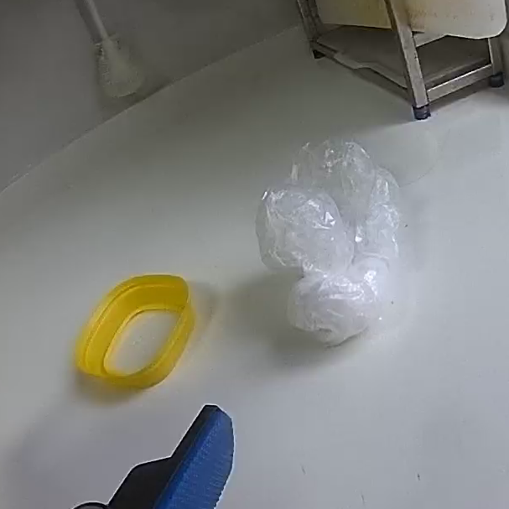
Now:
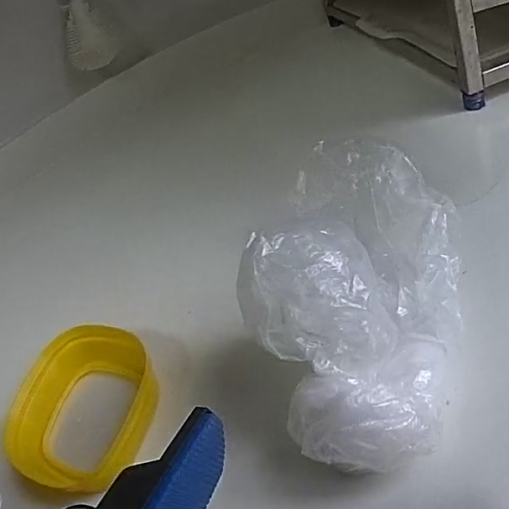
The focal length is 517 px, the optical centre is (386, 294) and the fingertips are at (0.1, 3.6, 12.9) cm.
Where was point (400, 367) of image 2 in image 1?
[356, 270]
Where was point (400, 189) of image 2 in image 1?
[358, 169]
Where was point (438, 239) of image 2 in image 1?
[381, 197]
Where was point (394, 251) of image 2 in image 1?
[355, 208]
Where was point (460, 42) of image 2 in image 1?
[408, 69]
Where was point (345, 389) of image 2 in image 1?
[321, 280]
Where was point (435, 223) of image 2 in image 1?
[379, 187]
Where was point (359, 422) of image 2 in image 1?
[329, 295]
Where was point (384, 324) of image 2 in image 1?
[345, 242]
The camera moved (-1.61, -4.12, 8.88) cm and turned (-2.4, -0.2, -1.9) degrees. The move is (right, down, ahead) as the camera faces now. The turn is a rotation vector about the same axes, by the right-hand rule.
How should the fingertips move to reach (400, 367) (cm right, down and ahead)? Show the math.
In image 1: (356, 270)
Lens distortion: small
Corrected for the turn = (356, 270) rotated by (2.4, 0.2, 1.9) degrees = (359, 247)
Shift in y = 247 - 367 = -120 px
Pixels from centre = 247 - 294 = -47 px
Depth = (focal length * move down - pixels from centre * move ahead) / shift = (517 * (-4.12) - (-47) * 8.88) / (-120) = (-2130.04 - (-417.36)) / (-120) = -1712.68 / (-120) = 14.3 cm
Right of the camera = (x - centre x) * depth / focal length = (400 - 386) * 14.3 / 517 = 0.4 cm
Down from the camera = (y - centre y) * depth / focal length = (367 - 294) * 14.3 / 517 = 2.0 cm
Offset = (right, down, depth) - fingertips = (0.4, 2.0, 14.3) - (0.1, 3.6, 12.9) = (0.3, -1.6, 1.4) cm
Is that point where the fingertips would close? no
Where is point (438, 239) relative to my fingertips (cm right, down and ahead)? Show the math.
In image 1: (381, 197)
Lens distortion: small
Corrected for the turn = (381, 197) rotated by (2.4, 0.2, 1.9) degrees = (386, 174)
Shift in y = 174 - 239 = -65 px
Pixels from centre = 174 - 294 = -120 px
Depth = (focal length * move down - pixels from centre * move ahead) / shift = (517 * (-4.12) - (-120) * 8.88) / (-65) = (-2130.04 - (-1065.6)) / (-65) = -1064.44 / (-65) = 16.4 cm
Right of the camera = (x - centre x) * depth / focal length = (438 - 386) * 16.4 / 517 = 1.6 cm
Down from the camera = (y - centre y) * depth / focal length = (239 - 294) * 16.4 / 517 = -1.7 cm
Offset = (right, down, depth) - fingertips = (1.6, -1.7, 16.4) - (0.1, 3.6, 12.9) = (1.5, -5.3, 3.5) cm
Is that point where the fingertips would close? no
